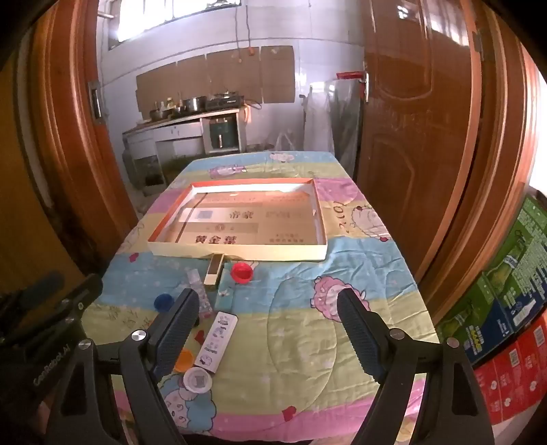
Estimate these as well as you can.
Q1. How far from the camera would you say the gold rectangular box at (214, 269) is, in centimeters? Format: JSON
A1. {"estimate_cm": 29.4}

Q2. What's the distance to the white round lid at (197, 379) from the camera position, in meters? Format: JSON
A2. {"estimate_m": 0.182}

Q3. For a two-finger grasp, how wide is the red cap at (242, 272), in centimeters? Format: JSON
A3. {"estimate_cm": 3.2}

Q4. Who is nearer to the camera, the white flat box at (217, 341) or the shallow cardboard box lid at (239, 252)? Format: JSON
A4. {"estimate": "white flat box"}

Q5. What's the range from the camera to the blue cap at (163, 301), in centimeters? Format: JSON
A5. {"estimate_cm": 25.8}

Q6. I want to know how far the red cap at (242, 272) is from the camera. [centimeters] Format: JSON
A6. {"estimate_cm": 29.2}

